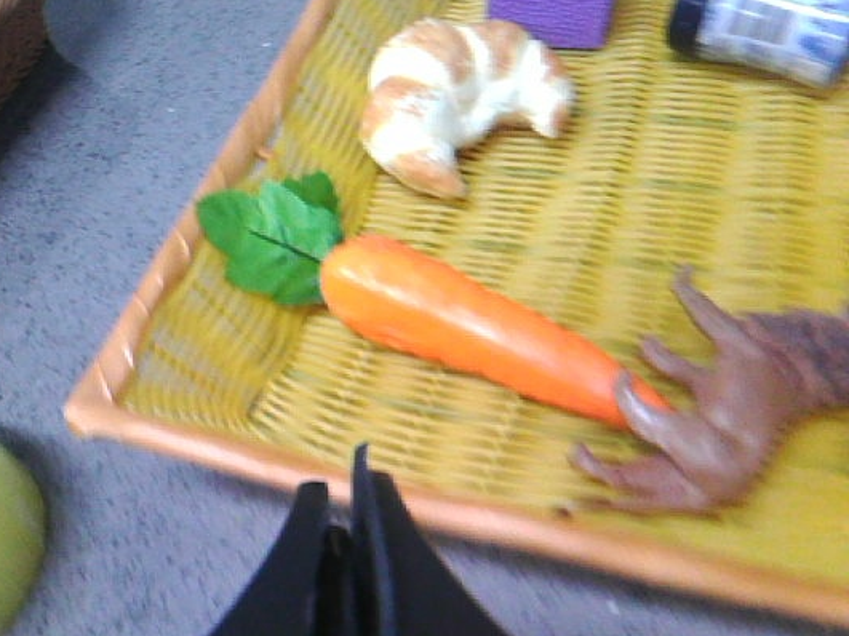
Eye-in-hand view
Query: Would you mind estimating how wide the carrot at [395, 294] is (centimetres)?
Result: 3.2
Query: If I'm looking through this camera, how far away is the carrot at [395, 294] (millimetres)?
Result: 295
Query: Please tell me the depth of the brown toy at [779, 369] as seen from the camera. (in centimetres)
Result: 25.7
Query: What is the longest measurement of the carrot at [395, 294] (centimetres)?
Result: 11.7
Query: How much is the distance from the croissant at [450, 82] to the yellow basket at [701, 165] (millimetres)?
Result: 120
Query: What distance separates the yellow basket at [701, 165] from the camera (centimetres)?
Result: 36.0
